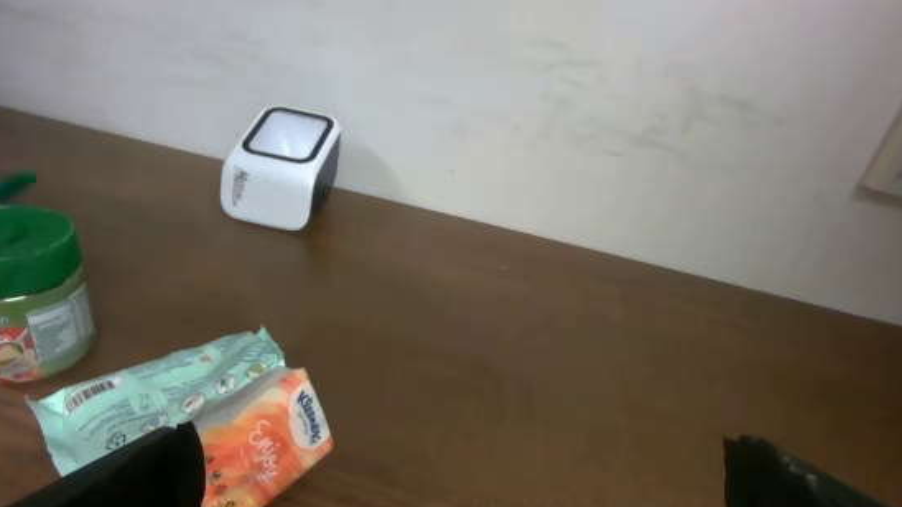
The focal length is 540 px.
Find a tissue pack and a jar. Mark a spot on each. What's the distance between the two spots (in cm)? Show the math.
Tissue pack: at (260, 441), depth: about 25.2 cm
Jar: at (9, 293), depth: about 27.7 cm
Gap in the image plane: about 15.8 cm
Depth gap = 27.7 - 25.2 = 2.5 cm
Straight-line distance = sqrt(gap in the image plane^2 + depth gap^2) = sqrt(15.8^2 + 2.5^2) = 16.0 cm
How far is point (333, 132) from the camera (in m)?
0.560
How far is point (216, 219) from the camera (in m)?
0.523
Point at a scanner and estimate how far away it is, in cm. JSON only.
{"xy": [282, 167], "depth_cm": 50.9}
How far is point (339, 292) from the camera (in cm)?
45.4
